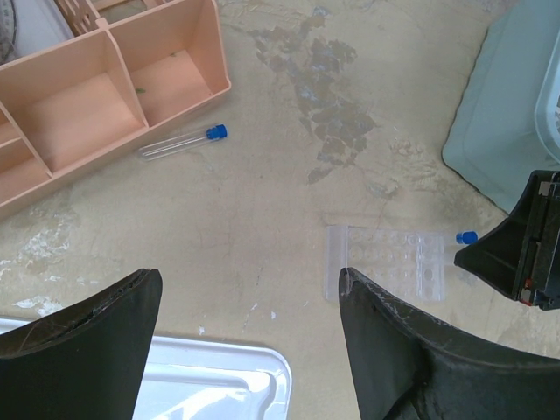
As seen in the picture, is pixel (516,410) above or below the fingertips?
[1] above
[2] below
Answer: 2
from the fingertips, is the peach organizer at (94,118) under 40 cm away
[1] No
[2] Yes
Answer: 2
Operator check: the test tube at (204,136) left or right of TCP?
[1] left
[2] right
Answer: 1
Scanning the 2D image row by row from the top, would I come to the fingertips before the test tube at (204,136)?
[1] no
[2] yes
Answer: 1
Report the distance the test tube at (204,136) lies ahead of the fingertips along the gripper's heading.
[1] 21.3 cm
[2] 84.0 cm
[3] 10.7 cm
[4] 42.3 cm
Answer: 1
